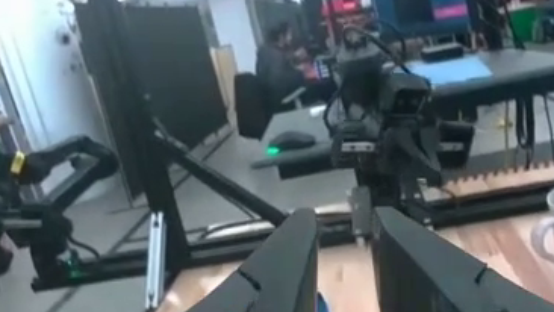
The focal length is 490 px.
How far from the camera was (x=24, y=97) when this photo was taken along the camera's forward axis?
4.267 meters

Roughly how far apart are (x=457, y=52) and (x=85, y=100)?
155.37 inches

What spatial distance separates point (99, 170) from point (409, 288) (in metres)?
1.038

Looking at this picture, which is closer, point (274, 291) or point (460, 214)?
point (274, 291)

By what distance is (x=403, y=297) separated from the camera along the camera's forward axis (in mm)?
81

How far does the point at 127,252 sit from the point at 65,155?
22.3cm

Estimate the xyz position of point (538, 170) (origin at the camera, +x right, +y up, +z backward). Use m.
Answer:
(0.476, -0.026, -0.873)

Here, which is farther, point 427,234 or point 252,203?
point 252,203

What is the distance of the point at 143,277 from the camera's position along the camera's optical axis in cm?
86.0

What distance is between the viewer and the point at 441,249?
3.20 inches

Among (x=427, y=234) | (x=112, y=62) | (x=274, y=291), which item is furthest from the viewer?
(x=112, y=62)

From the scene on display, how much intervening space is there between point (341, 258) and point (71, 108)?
14.166ft

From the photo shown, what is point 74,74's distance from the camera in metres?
4.585

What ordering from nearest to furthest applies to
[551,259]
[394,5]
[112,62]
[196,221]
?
[551,259] < [112,62] < [394,5] < [196,221]

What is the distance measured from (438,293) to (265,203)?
2.464ft

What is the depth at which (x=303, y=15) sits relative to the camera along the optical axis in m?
4.710

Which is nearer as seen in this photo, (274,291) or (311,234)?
(274,291)

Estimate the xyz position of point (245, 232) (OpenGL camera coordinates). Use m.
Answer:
(-0.055, -0.137, -0.892)

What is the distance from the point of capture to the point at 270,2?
4716 mm

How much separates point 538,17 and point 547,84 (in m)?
4.390

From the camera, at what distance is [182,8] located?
4.836 meters

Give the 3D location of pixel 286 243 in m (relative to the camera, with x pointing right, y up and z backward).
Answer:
(0.002, -0.015, -0.086)

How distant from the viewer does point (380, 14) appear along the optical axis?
1.424m
